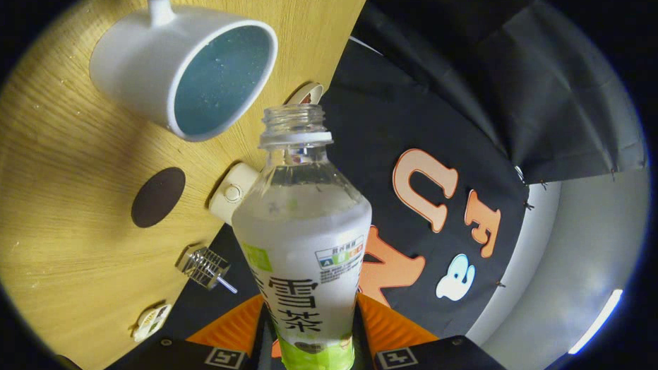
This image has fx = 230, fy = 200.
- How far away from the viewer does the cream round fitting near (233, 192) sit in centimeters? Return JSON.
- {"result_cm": 38.7}
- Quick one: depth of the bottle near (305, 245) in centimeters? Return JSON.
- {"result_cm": 7.6}
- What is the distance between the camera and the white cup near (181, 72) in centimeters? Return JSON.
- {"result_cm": 5.6}
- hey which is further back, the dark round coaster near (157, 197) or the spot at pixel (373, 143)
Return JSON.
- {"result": "spot at pixel (373, 143)"}
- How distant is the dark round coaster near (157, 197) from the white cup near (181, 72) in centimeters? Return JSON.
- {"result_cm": 24.6}
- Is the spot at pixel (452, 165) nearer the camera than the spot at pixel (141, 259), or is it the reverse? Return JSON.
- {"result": "spot at pixel (141, 259)"}
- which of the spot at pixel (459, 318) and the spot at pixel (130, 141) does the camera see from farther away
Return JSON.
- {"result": "spot at pixel (459, 318)"}
